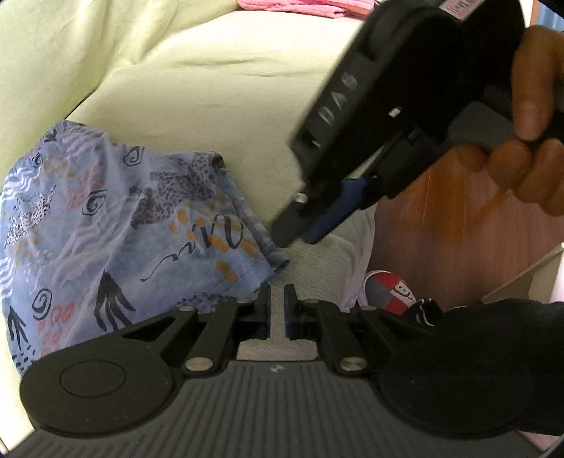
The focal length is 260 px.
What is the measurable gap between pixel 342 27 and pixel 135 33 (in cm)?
51.2

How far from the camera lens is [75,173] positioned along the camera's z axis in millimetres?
237

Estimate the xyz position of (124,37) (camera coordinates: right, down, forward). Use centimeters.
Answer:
(-38.5, -48.0, 43.8)

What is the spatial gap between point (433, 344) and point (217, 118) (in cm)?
29.4

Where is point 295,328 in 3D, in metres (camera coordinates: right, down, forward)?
(0.007, 0.041, 0.102)

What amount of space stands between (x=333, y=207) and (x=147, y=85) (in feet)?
1.321

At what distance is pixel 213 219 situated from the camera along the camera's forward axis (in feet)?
0.643

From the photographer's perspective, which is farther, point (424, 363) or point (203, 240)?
point (203, 240)

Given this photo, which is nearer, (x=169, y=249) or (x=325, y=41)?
(x=169, y=249)

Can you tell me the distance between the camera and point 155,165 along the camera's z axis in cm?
22.6

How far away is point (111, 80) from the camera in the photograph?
0.418 meters

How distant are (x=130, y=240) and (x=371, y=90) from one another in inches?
7.57

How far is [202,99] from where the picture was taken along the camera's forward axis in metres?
0.304

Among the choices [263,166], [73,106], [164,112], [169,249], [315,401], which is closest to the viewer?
[315,401]

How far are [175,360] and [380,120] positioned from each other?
0.116 meters

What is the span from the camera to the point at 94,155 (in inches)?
9.68

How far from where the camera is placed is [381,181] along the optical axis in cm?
13.2

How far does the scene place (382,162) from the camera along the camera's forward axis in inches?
5.06

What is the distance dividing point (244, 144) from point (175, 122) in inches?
4.23

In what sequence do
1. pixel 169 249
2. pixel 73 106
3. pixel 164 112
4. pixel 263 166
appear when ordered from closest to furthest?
pixel 169 249 < pixel 263 166 < pixel 164 112 < pixel 73 106

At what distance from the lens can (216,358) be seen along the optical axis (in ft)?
0.204

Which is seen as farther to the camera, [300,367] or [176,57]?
[176,57]

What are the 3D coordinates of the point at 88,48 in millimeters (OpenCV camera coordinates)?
(-426, -405, 361)
